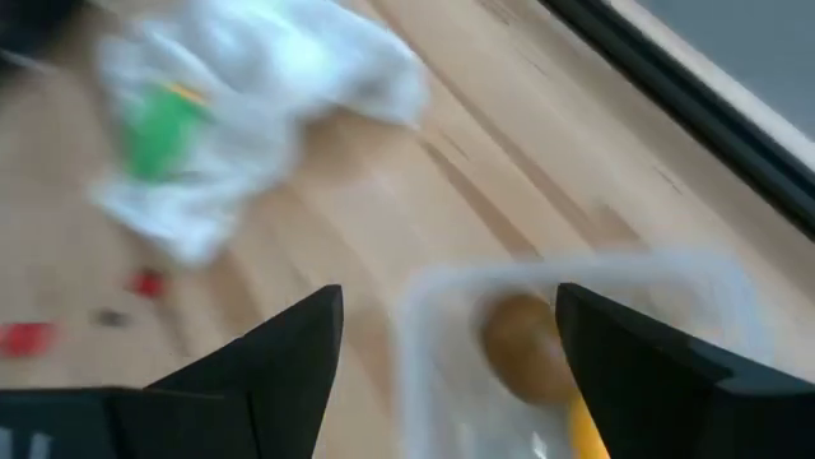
my fingertips and the brown ball at (525, 344), less than 2.5 in apart?
no
